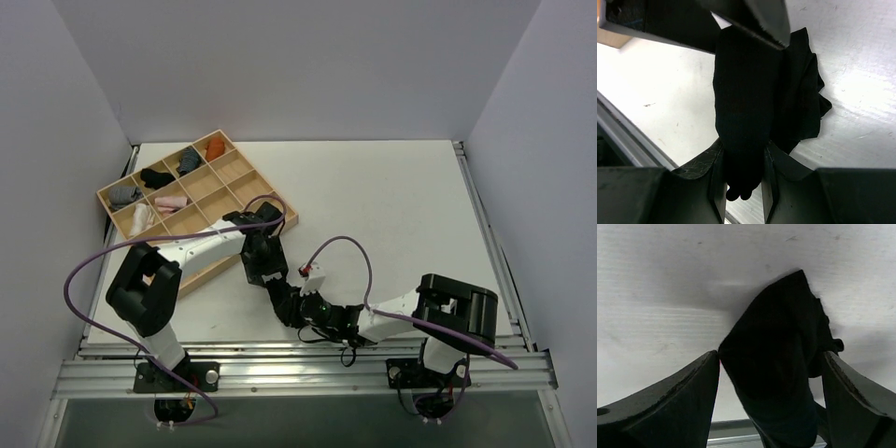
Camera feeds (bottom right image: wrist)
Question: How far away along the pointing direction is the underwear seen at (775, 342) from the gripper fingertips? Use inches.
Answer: 0.3 inches

